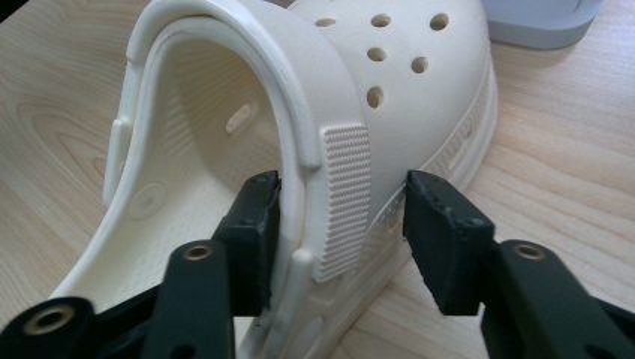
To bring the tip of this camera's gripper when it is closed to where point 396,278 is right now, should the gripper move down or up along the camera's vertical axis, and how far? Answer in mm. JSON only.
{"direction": "down", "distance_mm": 36}

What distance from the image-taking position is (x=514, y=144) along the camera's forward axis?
156 mm

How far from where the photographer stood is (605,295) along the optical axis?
0.121 metres

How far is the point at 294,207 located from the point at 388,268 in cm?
6.2

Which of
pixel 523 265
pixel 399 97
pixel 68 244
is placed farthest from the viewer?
pixel 68 244

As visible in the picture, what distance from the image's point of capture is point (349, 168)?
74mm

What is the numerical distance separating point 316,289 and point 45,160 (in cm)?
24.1

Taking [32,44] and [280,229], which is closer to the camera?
[280,229]

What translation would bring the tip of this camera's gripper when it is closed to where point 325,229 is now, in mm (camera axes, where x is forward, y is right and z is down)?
(-39, -7, 5)

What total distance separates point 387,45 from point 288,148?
2.26 inches

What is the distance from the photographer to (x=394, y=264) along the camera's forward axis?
0.420 ft

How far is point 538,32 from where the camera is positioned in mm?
172

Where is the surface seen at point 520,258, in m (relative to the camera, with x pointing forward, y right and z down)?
(0.066, 0.041, 0.016)

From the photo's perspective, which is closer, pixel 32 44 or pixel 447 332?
pixel 447 332

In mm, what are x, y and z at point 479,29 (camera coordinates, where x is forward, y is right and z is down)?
(114, 58, -53)

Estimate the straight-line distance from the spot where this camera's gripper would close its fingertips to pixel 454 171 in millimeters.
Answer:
45

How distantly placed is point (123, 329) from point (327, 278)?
0.139 ft

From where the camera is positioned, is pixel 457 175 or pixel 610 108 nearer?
pixel 457 175

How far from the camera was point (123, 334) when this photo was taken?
0.061m

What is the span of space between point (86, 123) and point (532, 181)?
0.282 metres

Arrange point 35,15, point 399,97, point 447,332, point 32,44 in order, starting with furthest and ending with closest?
point 35,15, point 32,44, point 447,332, point 399,97

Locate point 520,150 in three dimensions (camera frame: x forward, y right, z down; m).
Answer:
(0.154, 0.097, -0.014)

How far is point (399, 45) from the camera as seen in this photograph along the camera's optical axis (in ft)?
0.346

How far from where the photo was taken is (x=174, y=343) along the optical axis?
4.7 centimetres

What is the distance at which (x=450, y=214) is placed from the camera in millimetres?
71

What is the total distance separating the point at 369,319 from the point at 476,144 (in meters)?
0.086

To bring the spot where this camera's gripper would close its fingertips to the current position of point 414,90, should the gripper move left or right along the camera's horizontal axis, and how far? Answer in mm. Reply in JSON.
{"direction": "right", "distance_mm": 21}
